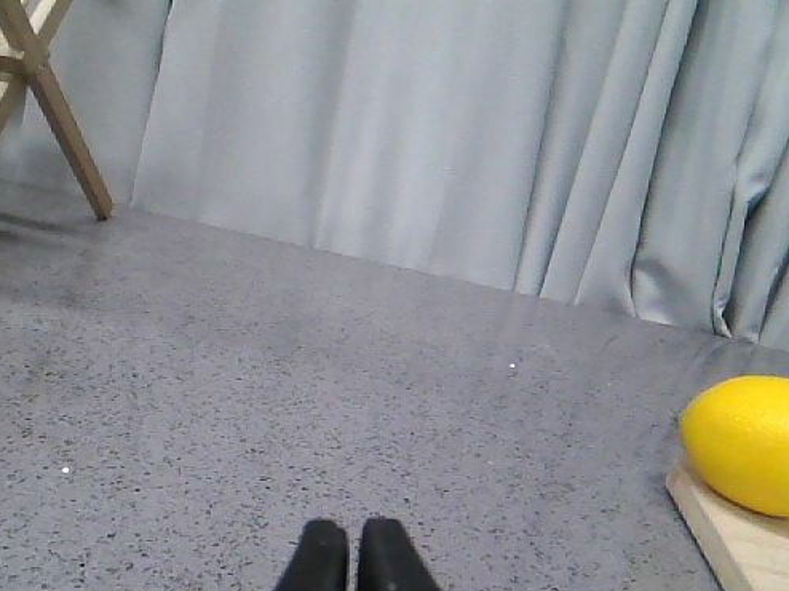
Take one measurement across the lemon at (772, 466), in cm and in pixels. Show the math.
Real size ≈ 6.7 cm
Opposite edges: (772, 376), (772, 516)
Size in pixels = 516 - 376 = 140 px
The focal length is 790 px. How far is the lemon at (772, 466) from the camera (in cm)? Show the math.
Distance = focal length × real size / size in pixels = 790 × 6.7 / 140 = 37.8 cm
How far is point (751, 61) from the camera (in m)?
0.648
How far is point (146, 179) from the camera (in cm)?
75.3
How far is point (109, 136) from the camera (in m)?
0.741
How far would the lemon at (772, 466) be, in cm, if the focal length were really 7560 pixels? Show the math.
Distance = focal length × real size / size in pixels = 7560 × 6.7 / 140 = 361.8 cm
